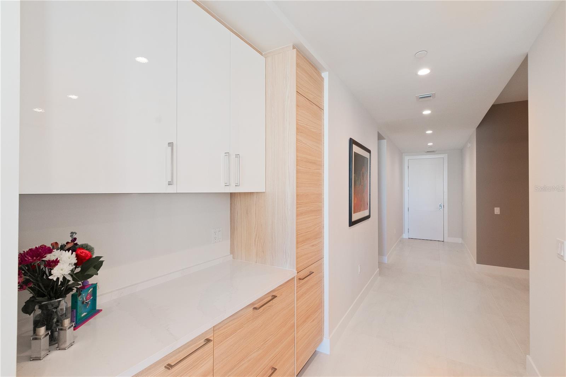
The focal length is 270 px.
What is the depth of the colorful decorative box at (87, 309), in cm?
113.8
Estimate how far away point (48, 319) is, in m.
0.953
